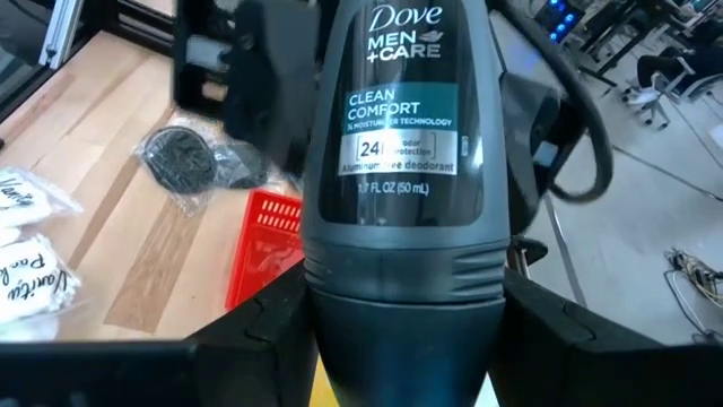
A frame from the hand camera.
Work out how far the roll-on deodorant near (x=402, y=170) is from the spot at pixel (x=694, y=86).
A) 3.958 metres
B) 5.752 metres
B
How far is the spot at pixel (x=704, y=294) beyond the spot at pixel (x=359, y=326) as seen from the camera?
A) 0.624 metres
B) 1.313 metres
C) 2.760 metres
D) 0.297 metres
C
please estimate depth for the roll-on deodorant near (x=402, y=170)
A) 0.072 metres
B) 0.104 metres
C) 0.050 metres
D) 0.150 metres
A
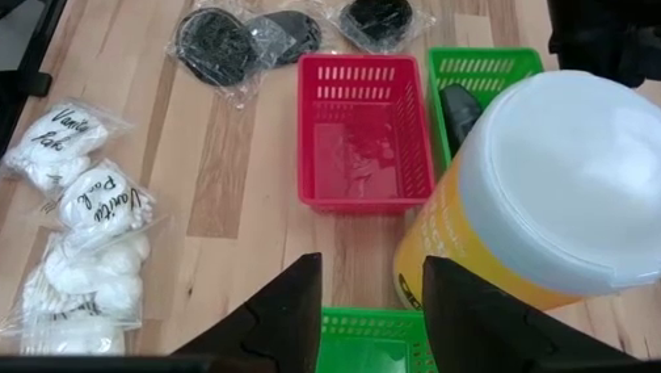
Work out how far the yellow cup near (x=568, y=195) is from the green basket near (x=370, y=372).
A) 0.229 metres
B) 0.459 metres
A
How far is the spot at pixel (x=243, y=107) beyond the yellow cup near (x=568, y=195) as seen from the camera?
A) 1.159 metres
B) 0.261 metres
C) 0.429 metres
D) 0.705 metres
B
please estimate depth for the green basket near (x=370, y=372)
A) 0.165 metres
B) 0.341 metres
C) 0.706 metres
B
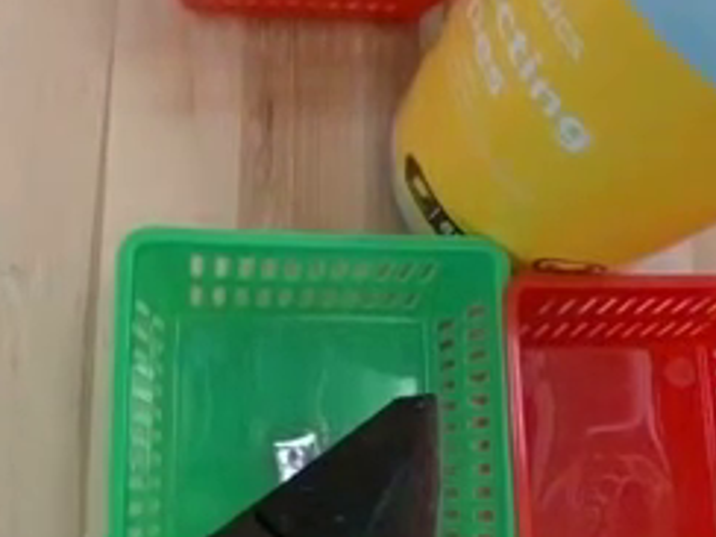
Work out how far the red basket near (x=667, y=473) is from the spot at pixel (x=696, y=174).
A) 0.173 metres
B) 0.107 metres
C) 0.447 metres
D) 0.278 metres
A
How far is the red basket near (x=667, y=473) beyond the spot at pixel (x=696, y=174) as seen from the camera?
A) 0.065 metres
B) 0.014 metres
C) 0.030 metres
D) 0.137 metres
D
please estimate depth for the spot at pixel (x=60, y=303)
A) 0.111 metres
B) 0.322 metres
C) 0.189 metres
B
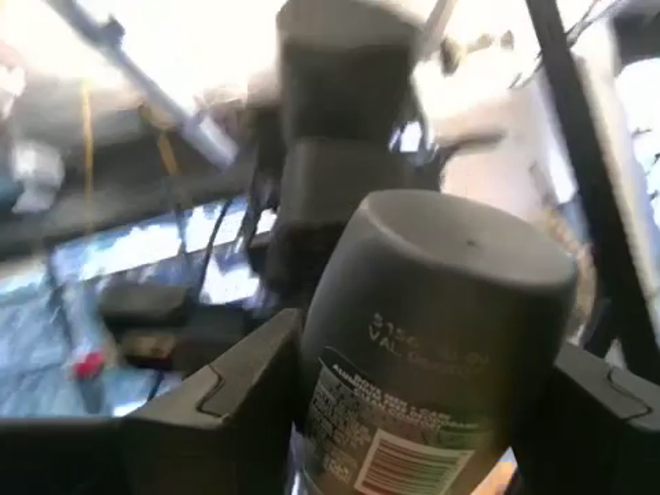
Work out how far the spot at pixel (x=112, y=162) is from the dark cylindrical container near (x=440, y=330).
A) 0.877 metres
B) 2.624 metres
C) 4.537 metres
D) 1.517 metres
C
please estimate depth for the dark cylindrical container near (x=440, y=330)
A) 0.020 metres
B) 0.064 metres
C) 0.036 metres
D) 0.011 metres
B
